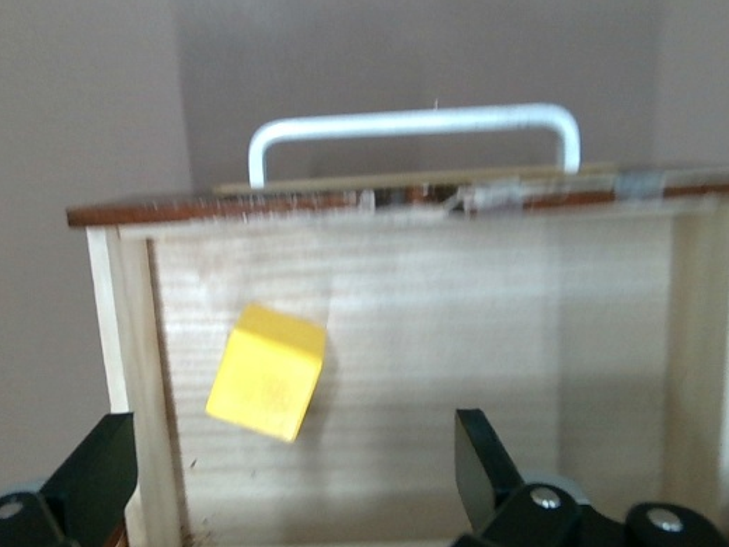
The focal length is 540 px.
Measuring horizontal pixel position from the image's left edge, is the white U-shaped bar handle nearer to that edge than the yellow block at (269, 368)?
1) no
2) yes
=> 1)
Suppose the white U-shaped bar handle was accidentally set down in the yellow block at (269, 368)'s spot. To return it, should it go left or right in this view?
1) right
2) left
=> 1)
